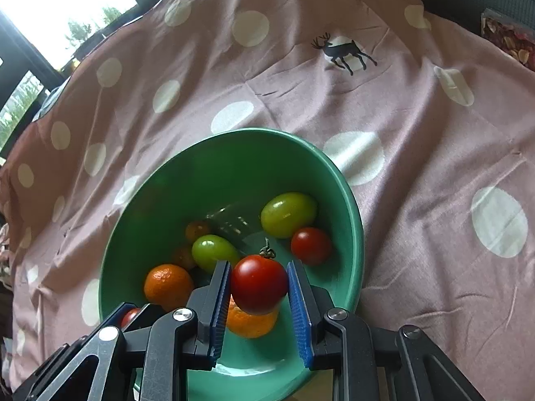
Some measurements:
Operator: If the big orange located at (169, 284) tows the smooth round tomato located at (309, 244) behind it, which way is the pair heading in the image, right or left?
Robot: Left.
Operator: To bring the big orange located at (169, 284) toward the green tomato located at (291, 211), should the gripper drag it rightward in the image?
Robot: Yes.
